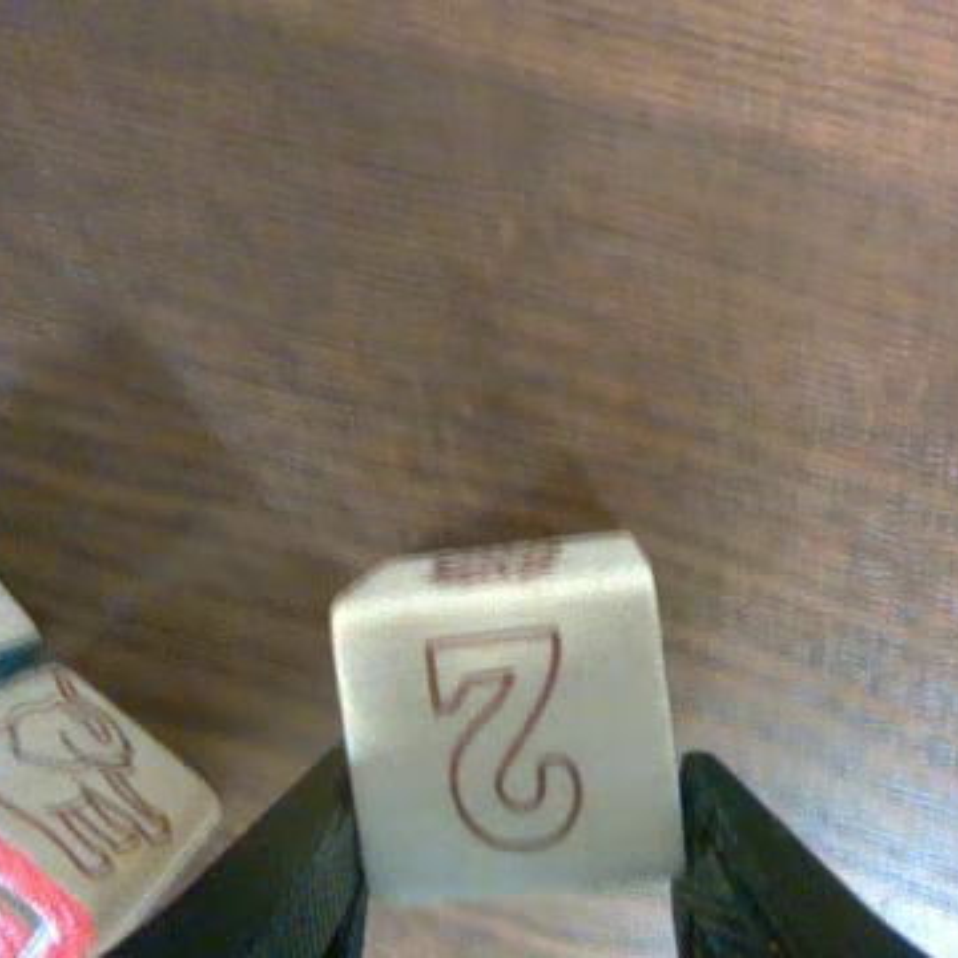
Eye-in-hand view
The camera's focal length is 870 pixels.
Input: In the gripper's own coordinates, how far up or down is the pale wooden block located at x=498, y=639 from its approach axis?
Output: 2.4 cm up
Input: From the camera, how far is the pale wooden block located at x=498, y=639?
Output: 8.0 cm
